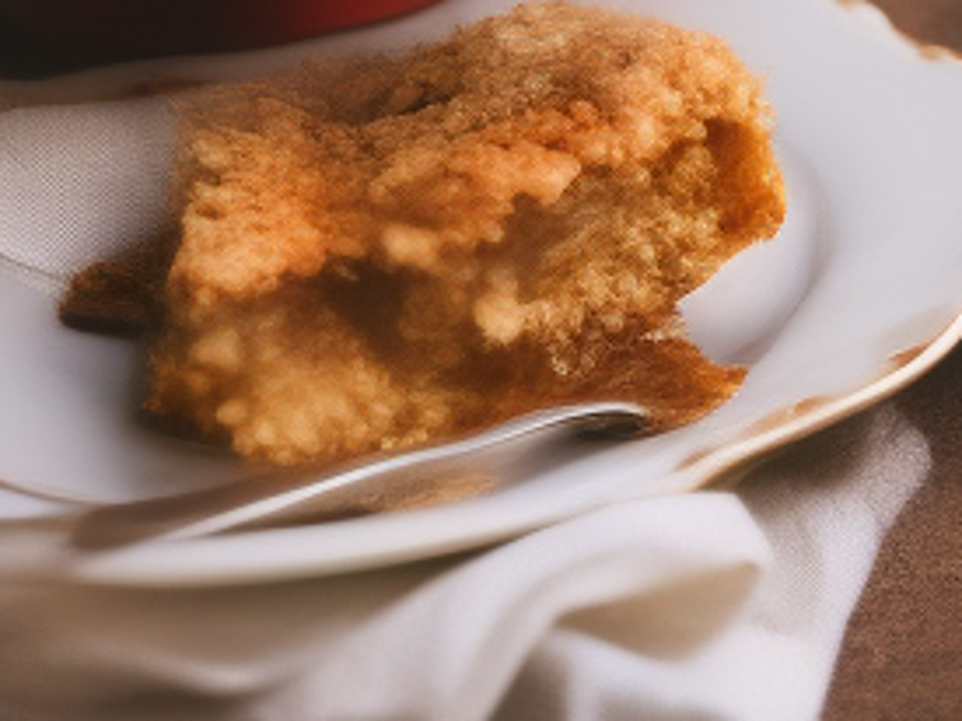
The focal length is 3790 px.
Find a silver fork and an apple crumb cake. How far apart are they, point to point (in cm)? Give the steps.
Silver fork: at (351, 484), depth ≈ 48.4 cm
Apple crumb cake: at (449, 236), depth ≈ 49.4 cm
Gap across the image ≈ 3.3 cm
Depth gap = 49.4 - 48.4 = 1.0 cm
Distance = sqrt(gap across the image^2 + depth gap^2) = sqrt(3.3^2 + 1.0^2) = 3.4 cm
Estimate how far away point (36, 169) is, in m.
0.55
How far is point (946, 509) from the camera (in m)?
0.52
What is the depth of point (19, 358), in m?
0.51
